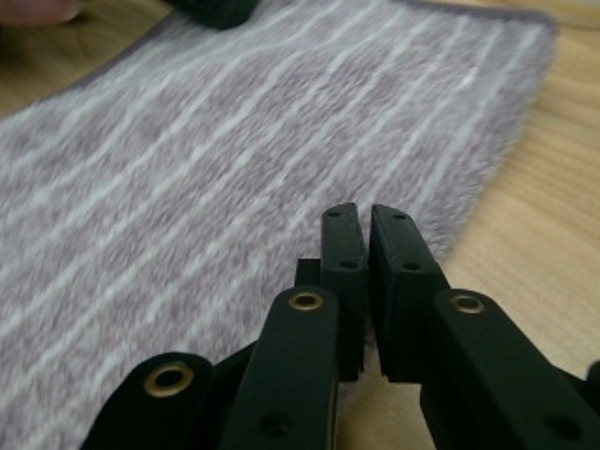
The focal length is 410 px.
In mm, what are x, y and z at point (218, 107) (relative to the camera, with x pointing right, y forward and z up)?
(-30, 154, 44)

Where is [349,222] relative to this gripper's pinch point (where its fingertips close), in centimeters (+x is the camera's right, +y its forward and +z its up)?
(-0.5, -1.8, 0.7)

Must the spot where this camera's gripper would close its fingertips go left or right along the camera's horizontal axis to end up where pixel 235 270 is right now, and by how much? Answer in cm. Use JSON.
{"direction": "left", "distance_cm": 3.4}

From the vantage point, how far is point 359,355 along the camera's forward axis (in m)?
0.08

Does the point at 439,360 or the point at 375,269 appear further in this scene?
the point at 375,269

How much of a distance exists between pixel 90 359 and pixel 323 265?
0.06m

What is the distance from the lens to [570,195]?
127mm

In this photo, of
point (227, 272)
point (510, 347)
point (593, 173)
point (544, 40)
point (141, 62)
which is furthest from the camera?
point (141, 62)

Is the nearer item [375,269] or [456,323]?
[456,323]

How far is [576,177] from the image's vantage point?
0.13 meters

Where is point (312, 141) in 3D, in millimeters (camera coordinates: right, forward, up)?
(4, 138, 28)

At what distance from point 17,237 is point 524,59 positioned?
0.18m

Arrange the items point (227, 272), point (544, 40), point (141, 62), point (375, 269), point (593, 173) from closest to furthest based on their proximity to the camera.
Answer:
point (375, 269) → point (227, 272) → point (593, 173) → point (544, 40) → point (141, 62)

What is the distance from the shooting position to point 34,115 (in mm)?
166

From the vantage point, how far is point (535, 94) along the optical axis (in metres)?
0.14

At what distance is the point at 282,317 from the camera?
0.217 feet

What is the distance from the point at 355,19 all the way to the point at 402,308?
0.15 m

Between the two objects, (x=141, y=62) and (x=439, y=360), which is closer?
(x=439, y=360)

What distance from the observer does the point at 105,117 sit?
15.9cm

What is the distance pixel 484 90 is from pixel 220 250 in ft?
0.34

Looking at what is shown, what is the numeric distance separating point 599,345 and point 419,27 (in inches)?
5.31

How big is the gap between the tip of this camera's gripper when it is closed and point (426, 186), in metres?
0.03

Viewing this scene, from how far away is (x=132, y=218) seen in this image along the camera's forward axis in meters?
0.13

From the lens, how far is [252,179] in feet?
0.43

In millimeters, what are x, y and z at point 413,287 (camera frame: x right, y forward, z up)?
(21, 73, -11)

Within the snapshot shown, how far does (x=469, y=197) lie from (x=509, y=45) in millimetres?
75

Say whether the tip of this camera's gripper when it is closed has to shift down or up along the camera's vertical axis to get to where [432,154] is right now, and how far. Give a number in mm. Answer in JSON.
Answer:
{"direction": "up", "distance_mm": 28}
